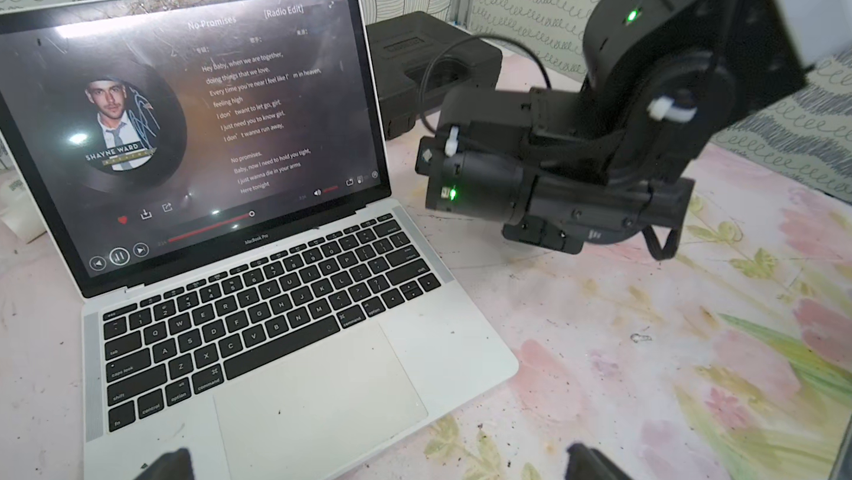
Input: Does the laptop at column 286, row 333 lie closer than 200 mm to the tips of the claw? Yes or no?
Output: no
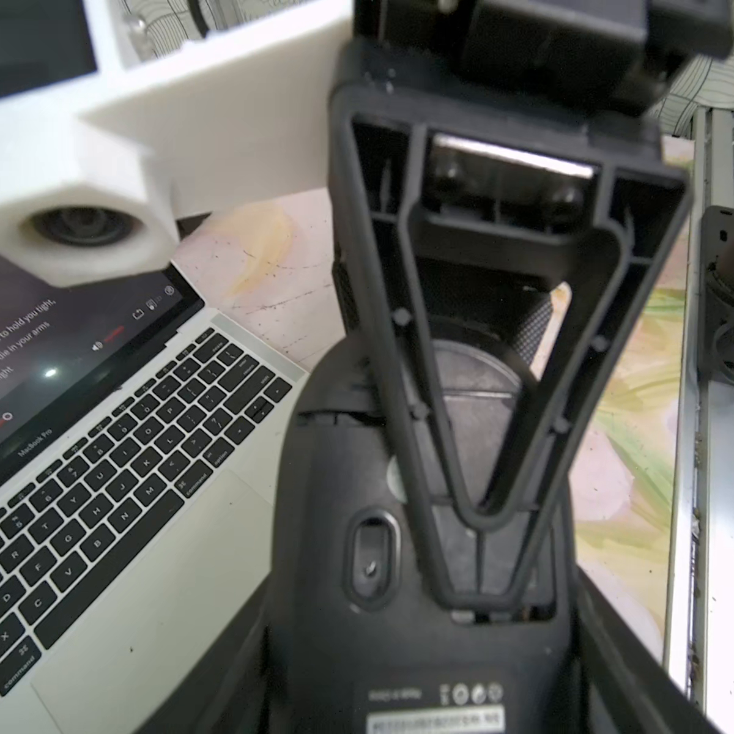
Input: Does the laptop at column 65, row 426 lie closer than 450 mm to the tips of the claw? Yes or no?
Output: yes
